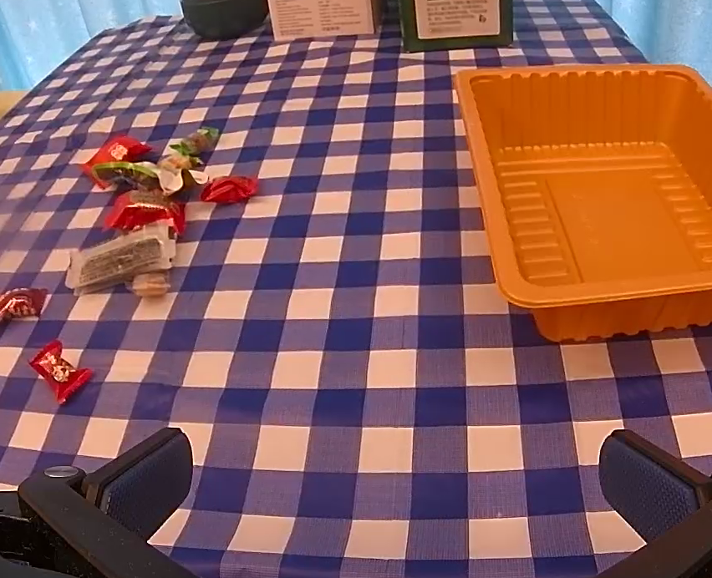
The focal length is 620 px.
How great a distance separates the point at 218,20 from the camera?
2.560 ft

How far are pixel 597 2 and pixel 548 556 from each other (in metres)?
0.891

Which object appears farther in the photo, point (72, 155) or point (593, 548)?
point (72, 155)

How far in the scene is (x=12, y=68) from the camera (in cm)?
139.3

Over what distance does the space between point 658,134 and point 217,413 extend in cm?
42.4

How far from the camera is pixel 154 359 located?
38.7cm

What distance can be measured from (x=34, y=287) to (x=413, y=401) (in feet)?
1.052

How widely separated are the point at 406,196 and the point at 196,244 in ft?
0.543

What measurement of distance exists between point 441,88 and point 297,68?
180 millimetres

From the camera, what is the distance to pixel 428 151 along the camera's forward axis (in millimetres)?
523

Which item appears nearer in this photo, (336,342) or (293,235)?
(336,342)

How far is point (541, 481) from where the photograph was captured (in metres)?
0.290

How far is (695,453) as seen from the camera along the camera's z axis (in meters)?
0.284

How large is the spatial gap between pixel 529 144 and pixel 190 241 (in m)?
0.289

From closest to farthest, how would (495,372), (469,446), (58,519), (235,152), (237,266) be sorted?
(58,519) → (469,446) → (495,372) → (237,266) → (235,152)

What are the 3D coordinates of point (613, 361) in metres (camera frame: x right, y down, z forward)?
(0.148, 0.042, 0.338)

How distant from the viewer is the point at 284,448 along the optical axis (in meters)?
0.327

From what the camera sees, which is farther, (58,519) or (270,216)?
(270,216)

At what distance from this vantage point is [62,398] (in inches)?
14.36

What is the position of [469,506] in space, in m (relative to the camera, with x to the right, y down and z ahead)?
(0.054, 0.105, 0.288)

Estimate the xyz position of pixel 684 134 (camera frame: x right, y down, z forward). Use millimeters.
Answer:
(274, -131, 464)

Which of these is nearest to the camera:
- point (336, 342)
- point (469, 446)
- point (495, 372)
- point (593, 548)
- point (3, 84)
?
point (593, 548)

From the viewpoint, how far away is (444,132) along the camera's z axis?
544mm
